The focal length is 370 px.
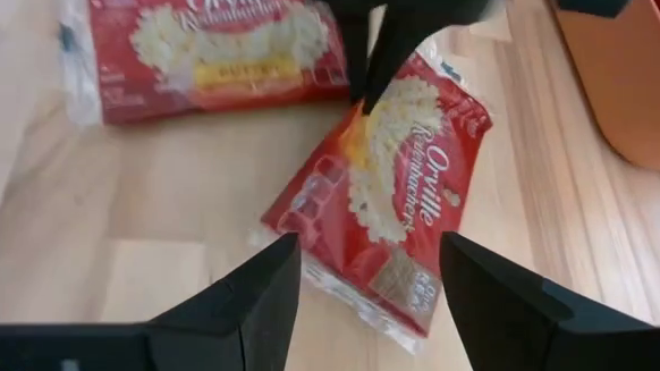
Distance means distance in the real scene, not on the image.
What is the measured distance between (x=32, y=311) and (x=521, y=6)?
41.0 cm

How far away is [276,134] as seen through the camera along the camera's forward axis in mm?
219

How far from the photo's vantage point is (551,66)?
1.013 ft

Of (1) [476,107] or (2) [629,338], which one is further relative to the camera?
(1) [476,107]

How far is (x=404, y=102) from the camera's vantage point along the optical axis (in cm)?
22.6

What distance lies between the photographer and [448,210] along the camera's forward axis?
0.696 feet

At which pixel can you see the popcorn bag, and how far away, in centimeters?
(379, 209), 18.9 centimeters

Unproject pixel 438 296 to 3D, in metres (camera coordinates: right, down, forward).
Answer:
(0.057, 0.058, 0.191)

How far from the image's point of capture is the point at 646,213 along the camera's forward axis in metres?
0.28

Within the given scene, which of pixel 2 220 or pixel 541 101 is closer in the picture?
pixel 2 220

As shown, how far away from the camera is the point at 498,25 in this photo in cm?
31.0

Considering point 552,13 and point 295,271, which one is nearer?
point 295,271

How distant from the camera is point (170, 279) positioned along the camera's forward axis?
177mm

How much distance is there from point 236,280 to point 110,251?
13.3cm

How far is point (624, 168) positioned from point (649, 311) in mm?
111

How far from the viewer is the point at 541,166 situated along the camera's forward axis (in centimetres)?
26.5

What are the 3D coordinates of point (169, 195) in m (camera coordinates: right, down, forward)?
(-0.083, 0.005, 0.191)

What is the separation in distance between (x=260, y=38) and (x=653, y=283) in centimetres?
31.8
